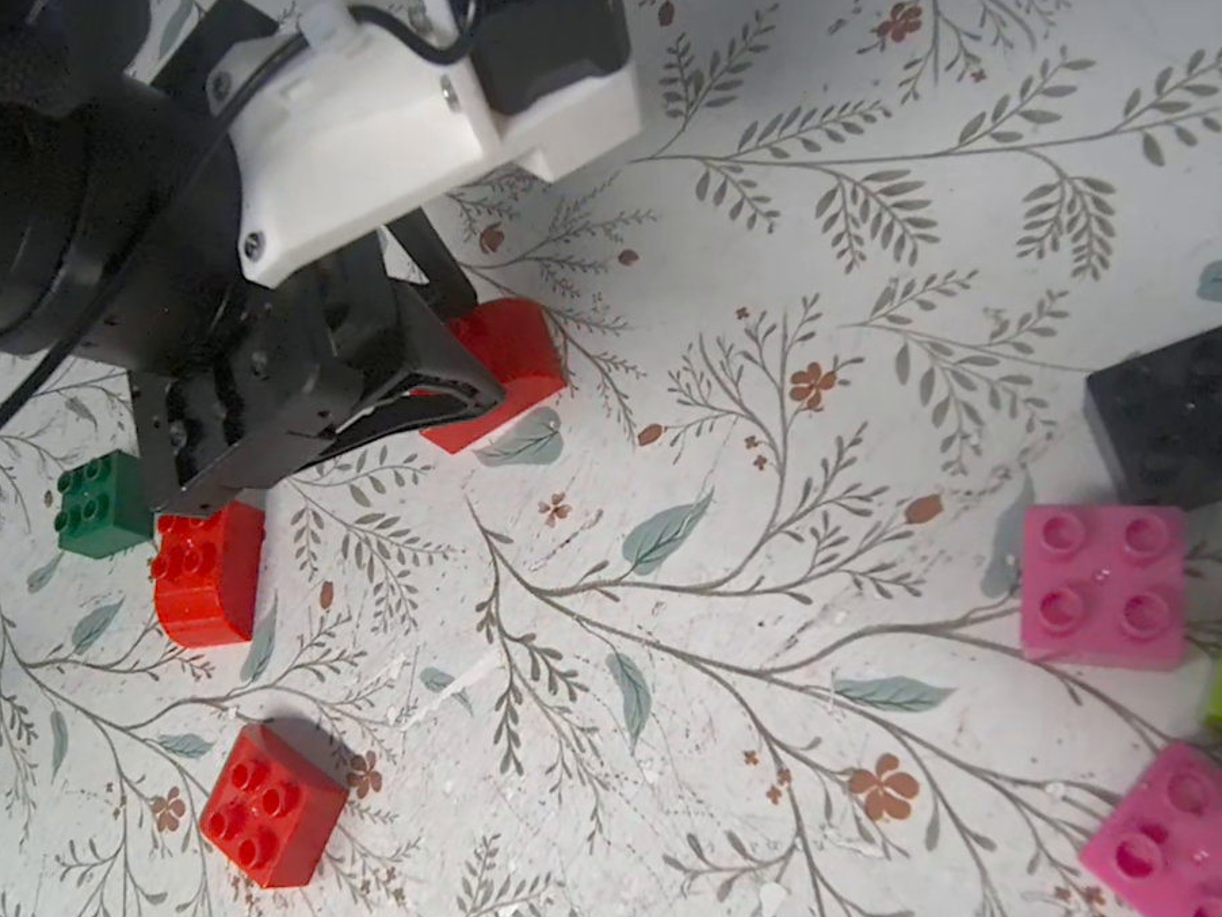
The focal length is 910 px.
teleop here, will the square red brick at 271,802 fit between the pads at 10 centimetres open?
yes
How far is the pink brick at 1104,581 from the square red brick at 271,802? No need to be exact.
24 centimetres
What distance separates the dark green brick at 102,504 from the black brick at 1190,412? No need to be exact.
36 centimetres
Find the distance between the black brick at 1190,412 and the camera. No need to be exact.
20 centimetres
